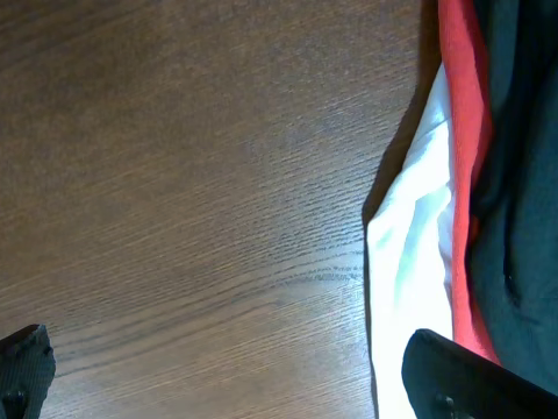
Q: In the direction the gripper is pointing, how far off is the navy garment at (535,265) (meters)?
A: 0.094 m more.
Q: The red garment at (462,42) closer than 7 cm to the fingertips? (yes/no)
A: No
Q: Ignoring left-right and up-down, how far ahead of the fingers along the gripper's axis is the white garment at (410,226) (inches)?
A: Looks like 4.6 in.
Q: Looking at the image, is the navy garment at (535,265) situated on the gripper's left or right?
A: Easy: right.
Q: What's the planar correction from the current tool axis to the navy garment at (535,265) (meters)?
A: In the end effector's frame, pointing the fingers straight at the navy garment at (535,265) calls for a shift of 0.160 m right and 0.037 m down.
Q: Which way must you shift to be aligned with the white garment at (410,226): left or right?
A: I'm going with right.
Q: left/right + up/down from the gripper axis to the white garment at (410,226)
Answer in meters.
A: The gripper should go 0.103 m right and 0.026 m down.
